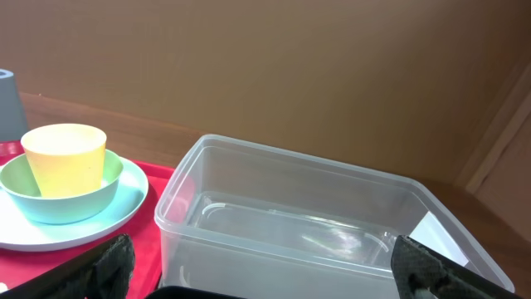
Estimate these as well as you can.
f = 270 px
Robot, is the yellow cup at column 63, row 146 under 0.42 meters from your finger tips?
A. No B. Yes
B
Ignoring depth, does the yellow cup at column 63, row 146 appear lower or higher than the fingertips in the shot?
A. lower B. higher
B
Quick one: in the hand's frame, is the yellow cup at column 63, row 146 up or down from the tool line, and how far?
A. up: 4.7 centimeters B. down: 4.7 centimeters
B
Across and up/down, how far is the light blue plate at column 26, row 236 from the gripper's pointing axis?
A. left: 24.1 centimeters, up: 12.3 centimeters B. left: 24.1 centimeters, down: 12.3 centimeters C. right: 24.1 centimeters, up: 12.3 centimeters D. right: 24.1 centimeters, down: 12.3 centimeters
B
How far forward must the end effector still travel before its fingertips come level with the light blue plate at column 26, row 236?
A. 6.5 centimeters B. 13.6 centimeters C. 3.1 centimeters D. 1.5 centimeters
B
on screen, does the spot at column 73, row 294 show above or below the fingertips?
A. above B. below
B
